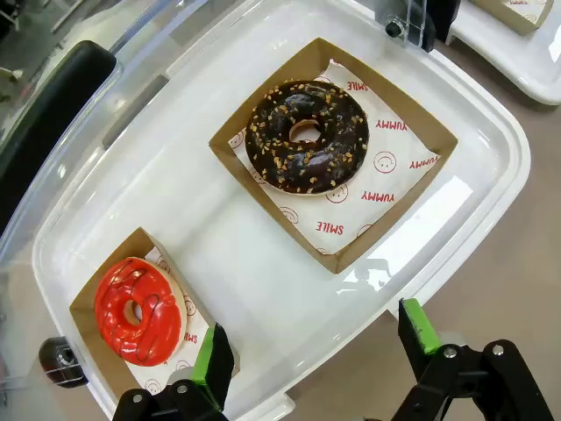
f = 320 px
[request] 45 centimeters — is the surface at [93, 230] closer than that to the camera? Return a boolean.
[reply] true
